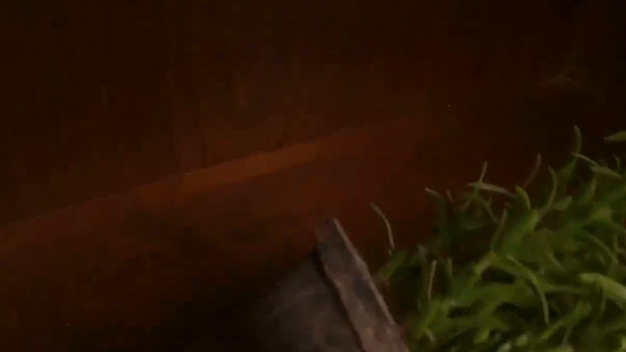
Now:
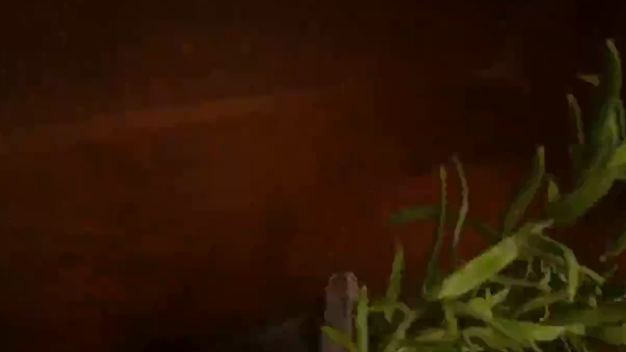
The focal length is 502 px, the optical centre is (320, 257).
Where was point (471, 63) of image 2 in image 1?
[535, 75]
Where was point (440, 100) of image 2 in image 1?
[510, 120]
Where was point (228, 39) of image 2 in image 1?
[285, 83]
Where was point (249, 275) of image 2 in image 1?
out of view
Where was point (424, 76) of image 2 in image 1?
[489, 95]
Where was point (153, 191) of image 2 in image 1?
[223, 265]
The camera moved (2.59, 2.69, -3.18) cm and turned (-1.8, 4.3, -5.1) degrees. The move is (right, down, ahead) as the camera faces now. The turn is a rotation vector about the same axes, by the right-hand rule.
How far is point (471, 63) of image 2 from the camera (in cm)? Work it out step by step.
Match in image 1: (535, 75)
Lens distortion: too large to triangulate
Estimated depth ≈ 45.5 cm
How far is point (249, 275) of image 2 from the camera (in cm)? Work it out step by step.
Match in image 1: out of view, so can't triangulate
Estimated depth ≈ 24.2 cm
